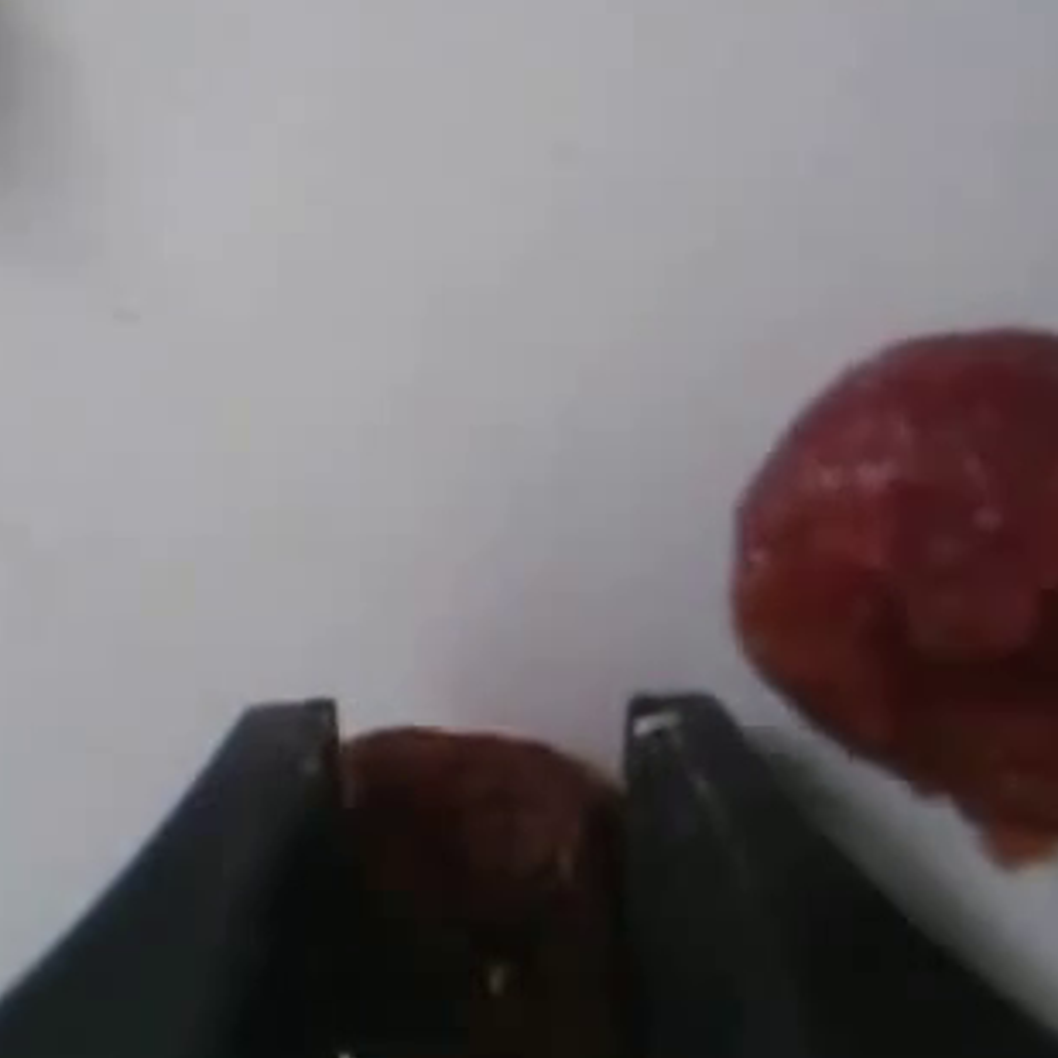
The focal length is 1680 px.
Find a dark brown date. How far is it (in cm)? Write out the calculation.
Location: (477, 936)
Edge pixels: (361, 946), (624, 946)
Span in pixels = 624 - 361 = 263 px
Real span: about 1.7 cm
Depth = focal length * real span / span in pixels = 1680 * 1.7 / 263 = 10.9 cm
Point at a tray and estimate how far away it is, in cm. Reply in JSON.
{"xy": [505, 42], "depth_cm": 11.1}
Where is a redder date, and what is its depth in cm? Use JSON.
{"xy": [1001, 573], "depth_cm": 8.5}
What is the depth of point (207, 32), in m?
0.122
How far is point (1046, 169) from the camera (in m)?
0.098
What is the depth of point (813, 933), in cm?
8.4
